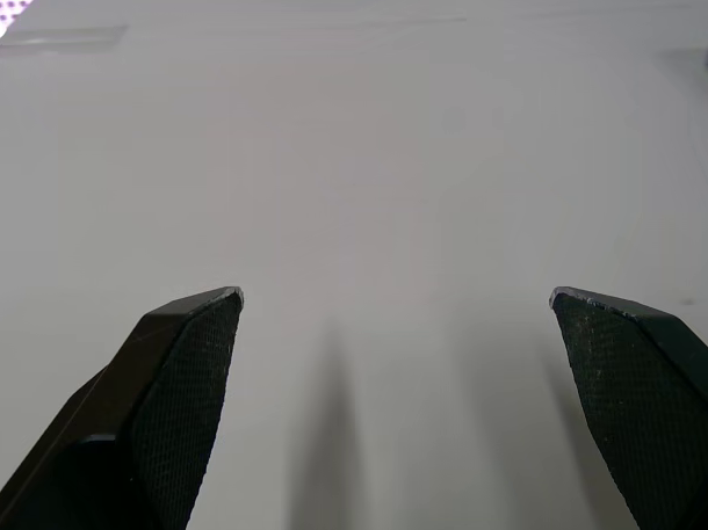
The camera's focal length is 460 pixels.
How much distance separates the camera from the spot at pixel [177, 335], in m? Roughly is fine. 0.07 metres.
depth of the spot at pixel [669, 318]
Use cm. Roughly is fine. 7 centimetres.
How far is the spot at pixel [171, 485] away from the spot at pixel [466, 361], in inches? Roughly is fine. 4 inches.
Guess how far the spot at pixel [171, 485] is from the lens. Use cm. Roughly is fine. 7 centimetres.
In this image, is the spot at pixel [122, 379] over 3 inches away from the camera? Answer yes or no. No.
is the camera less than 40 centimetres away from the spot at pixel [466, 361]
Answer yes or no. Yes.
